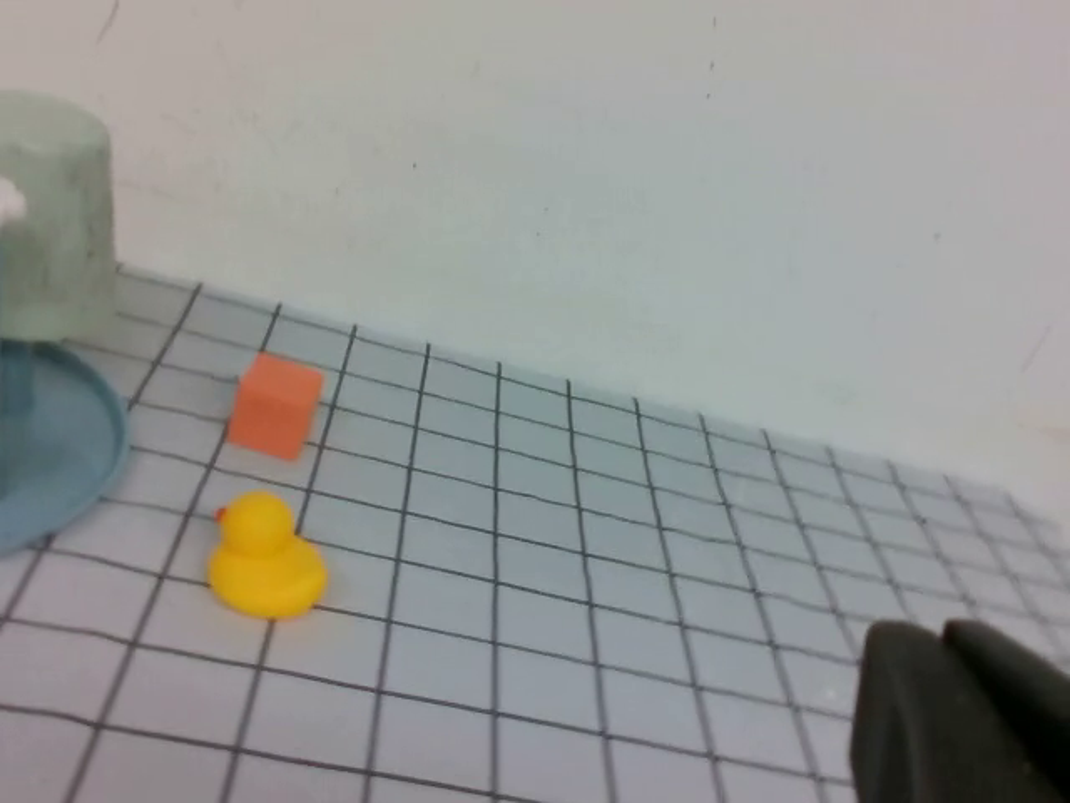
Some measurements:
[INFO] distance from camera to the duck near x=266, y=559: 43.6 cm
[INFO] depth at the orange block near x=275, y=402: 52.5 cm
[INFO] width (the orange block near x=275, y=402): 4.0 cm
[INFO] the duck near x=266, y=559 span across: 4.3 cm
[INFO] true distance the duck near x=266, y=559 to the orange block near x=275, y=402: 11.3 cm
